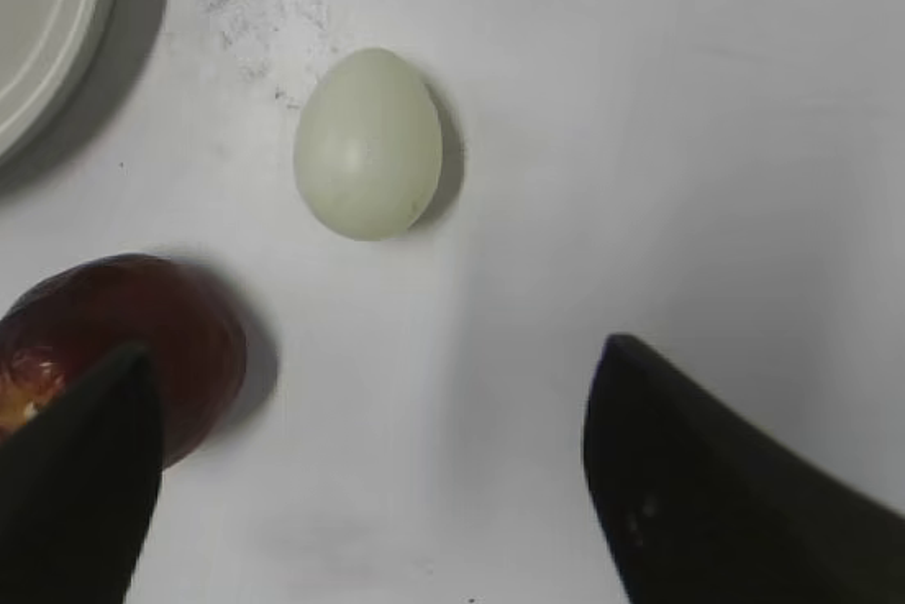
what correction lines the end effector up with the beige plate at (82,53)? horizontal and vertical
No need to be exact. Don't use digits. left: nine centimetres, up: two centimetres
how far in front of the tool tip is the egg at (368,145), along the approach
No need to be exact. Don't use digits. twelve centimetres
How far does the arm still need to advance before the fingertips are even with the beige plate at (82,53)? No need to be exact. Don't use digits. seventeen centimetres
